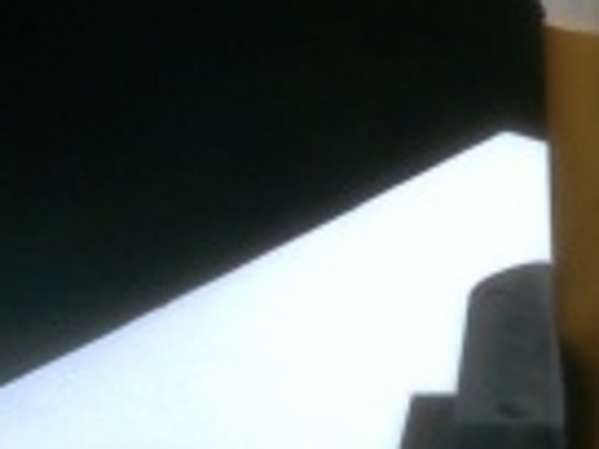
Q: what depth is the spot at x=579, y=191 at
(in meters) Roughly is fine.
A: It's roughly 0.08 m from the lens.
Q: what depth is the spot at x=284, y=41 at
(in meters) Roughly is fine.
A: It's roughly 1.08 m from the lens.
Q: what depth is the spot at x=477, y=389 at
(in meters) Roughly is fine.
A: It's roughly 0.08 m from the lens.
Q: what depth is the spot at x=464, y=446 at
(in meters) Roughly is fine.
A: It's roughly 0.07 m from the lens.
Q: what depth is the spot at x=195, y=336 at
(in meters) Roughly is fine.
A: It's roughly 0.51 m from the lens.
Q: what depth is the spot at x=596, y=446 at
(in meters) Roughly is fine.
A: It's roughly 0.09 m from the lens.
